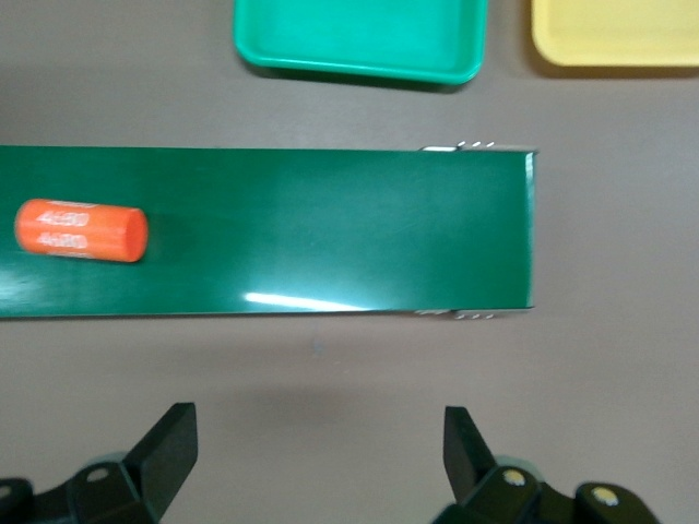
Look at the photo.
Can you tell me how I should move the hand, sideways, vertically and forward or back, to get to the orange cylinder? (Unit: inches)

7.8 inches left, 2.6 inches up and 6.6 inches forward in the hand's frame.

